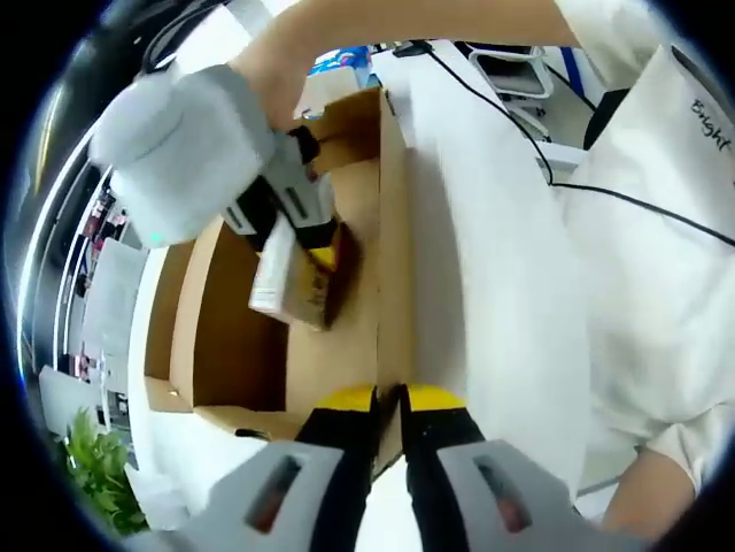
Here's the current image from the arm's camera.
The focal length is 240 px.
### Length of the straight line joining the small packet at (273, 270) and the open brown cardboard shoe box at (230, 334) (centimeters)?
About 8.9 cm.

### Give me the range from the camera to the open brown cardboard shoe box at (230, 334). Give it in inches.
About 7.1 in.

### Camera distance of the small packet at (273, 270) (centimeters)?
About 15.0 cm.

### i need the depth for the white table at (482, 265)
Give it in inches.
About 7.3 in.

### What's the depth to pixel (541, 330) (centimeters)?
About 15.2 cm.

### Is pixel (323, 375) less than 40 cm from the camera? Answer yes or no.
Yes.

